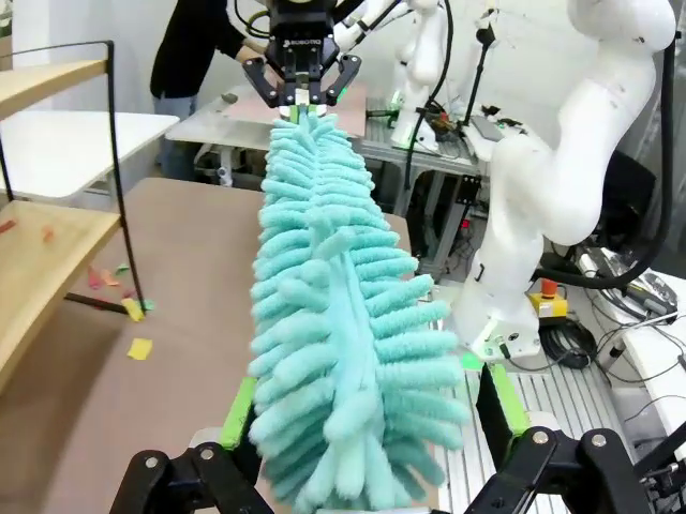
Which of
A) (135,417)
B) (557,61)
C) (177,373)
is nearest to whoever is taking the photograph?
(135,417)

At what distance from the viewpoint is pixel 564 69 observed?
8.654 feet

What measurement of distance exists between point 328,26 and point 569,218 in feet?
1.31

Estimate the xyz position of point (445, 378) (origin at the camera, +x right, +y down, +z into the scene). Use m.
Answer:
(0.026, 0.028, 0.102)

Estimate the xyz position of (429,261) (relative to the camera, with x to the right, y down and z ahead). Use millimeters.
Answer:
(422, -78, 2060)

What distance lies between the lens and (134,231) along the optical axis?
0.62 metres

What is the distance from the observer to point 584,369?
28.21 inches

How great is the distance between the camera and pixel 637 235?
2023mm

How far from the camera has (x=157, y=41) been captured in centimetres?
200.2

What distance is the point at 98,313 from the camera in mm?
464

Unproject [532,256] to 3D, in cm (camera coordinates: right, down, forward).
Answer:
(30.7, -3.4, 60.8)

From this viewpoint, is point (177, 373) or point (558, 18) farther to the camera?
point (558, 18)

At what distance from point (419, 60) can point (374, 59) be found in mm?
1482

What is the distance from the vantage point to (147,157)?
2.06m

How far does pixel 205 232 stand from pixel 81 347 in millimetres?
302

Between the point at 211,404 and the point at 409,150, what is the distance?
1.42m

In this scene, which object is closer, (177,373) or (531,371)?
(177,373)

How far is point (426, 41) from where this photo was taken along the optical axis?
1376 mm

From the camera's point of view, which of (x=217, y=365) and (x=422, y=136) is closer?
(x=217, y=365)

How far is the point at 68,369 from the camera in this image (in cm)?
38.6

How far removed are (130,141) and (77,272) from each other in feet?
2.64

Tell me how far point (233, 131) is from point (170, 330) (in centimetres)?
148.1

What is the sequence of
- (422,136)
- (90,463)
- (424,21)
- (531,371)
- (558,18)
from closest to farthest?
1. (90,463)
2. (531,371)
3. (424,21)
4. (422,136)
5. (558,18)
